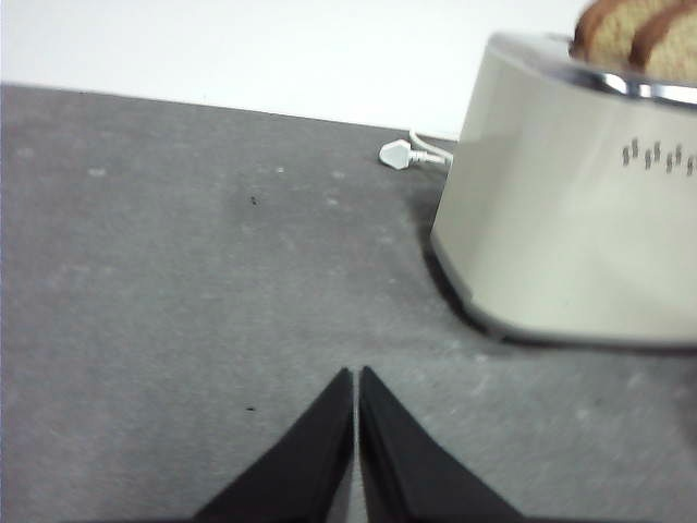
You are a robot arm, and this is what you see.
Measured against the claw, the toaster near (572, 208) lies right.
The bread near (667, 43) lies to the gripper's right.
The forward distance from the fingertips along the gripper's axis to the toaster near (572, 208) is 175 mm.
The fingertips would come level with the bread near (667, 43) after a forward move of 210 mm.
